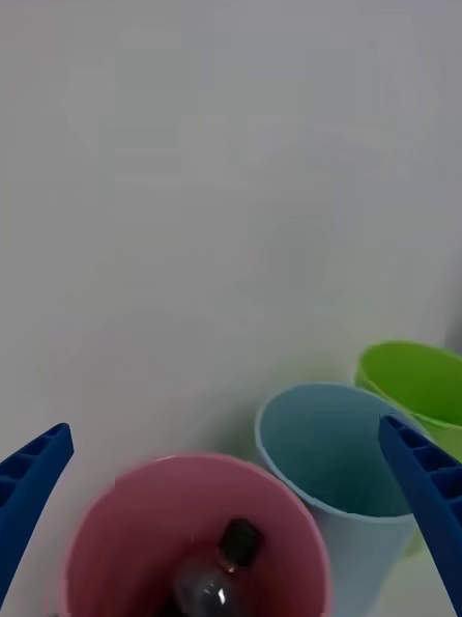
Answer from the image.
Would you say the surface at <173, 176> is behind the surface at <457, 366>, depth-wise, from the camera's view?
Nope.

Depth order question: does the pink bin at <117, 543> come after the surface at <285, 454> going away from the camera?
Nope.

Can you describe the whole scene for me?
Three open round containers, pink, light blue and lime green, stand in a row near a plain pale wall. The pink one in front holds a dark blocky item and a shiny, see-through rounded item. Blue gripper fingers reach in from the left and right edges.

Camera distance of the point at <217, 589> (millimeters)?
310

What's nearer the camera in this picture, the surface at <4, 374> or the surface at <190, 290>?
surface at <4, 374>

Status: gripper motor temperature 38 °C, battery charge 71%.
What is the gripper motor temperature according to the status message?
The gripper motor temperature is 38 °C.

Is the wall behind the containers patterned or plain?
The wall is plain, with no clear pattern on it.

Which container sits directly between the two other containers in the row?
The light blue container sits between the pink one and the green one.

